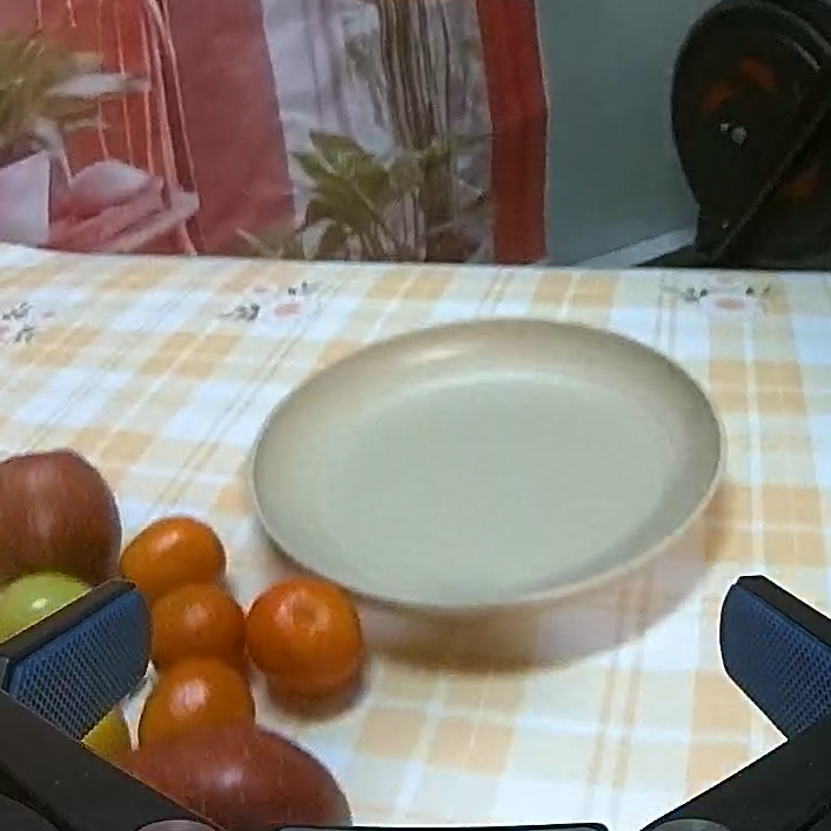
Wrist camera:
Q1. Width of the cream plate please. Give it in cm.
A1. 19.4 cm

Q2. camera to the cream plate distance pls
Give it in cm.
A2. 38.2 cm

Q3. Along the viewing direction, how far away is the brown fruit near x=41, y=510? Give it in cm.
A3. 30.3 cm

